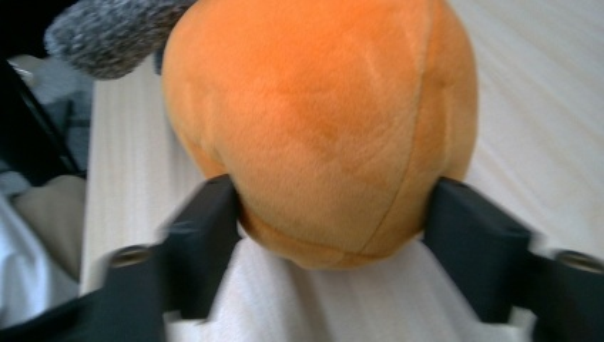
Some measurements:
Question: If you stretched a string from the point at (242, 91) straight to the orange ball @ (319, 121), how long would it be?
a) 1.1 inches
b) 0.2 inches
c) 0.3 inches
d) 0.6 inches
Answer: a

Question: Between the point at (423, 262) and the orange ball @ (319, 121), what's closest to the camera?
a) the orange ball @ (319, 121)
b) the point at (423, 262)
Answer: a

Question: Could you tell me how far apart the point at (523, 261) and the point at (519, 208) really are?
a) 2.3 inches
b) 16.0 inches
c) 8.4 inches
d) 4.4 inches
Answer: d

